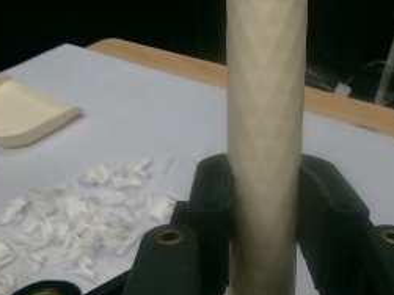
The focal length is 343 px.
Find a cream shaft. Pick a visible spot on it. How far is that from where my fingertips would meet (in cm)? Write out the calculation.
Where the fingertips would meet: pixel (261, 193), depth ≈ 11.2 cm
Cream shaft: pixel (265, 143), depth ≈ 9.0 cm
Ahead = object depth − fingertip depth = 9.0 − 11.2 = -2.2 cm
Right of the fingertips ≈ -0.1 cm
Down from the fingertips ≈ -1.5 cm
Straight-line distance = √(ahead² + right² + down²) = √((-2.2)² + (-0.1)² + (-1.5)²) = 2.7 cm
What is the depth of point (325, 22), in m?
1.649
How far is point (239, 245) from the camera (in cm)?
9.7
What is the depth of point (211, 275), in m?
0.078
